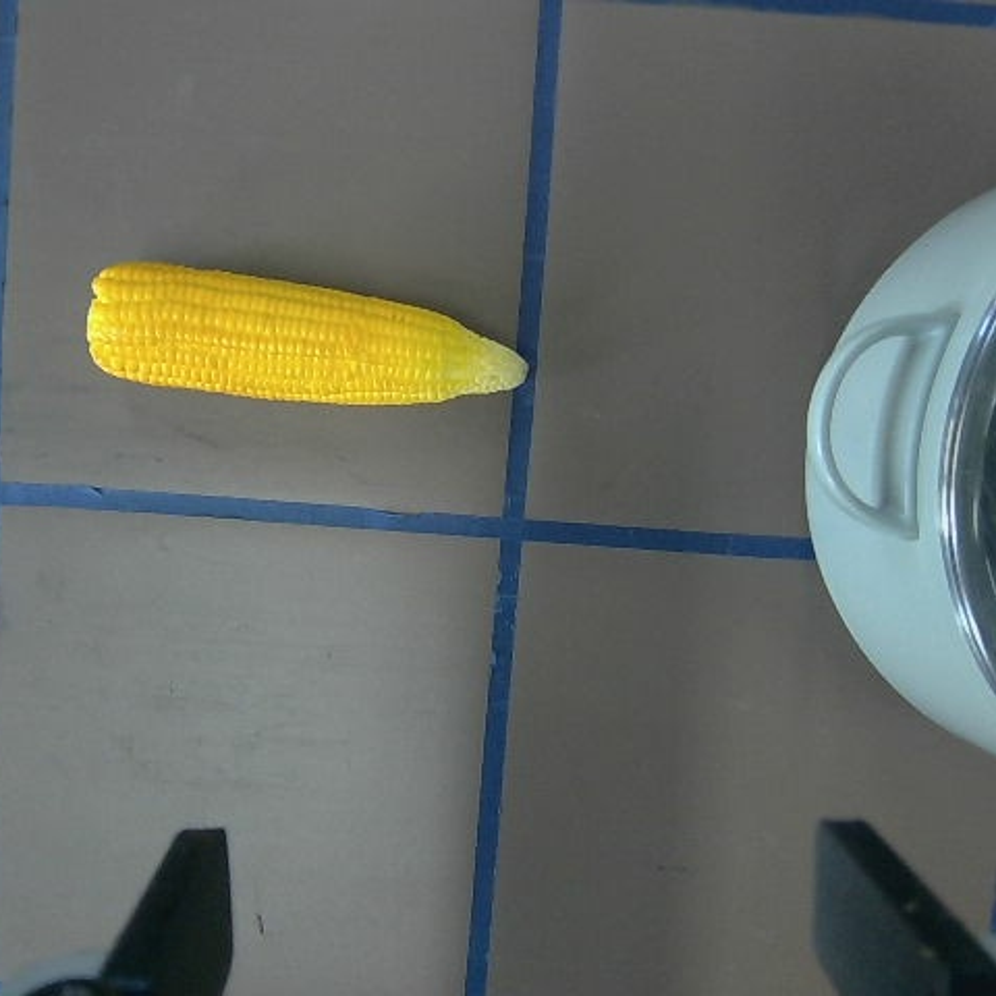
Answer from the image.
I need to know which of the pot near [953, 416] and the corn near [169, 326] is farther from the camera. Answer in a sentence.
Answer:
Between the pot near [953, 416] and the corn near [169, 326], the more distant from the lens is the corn.
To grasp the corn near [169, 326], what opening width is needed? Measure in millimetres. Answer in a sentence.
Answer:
A gripper closing on the corn near [169, 326] needs an opening of about 44 millimetres.
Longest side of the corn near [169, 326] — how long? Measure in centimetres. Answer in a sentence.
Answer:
From one end to the other, the corn near [169, 326] is roughly 17.9 centimetres.
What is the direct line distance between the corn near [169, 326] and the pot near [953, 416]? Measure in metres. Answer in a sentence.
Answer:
distance from the corn near [169, 326] to the pot near [953, 416] is roughly 0.282 metres
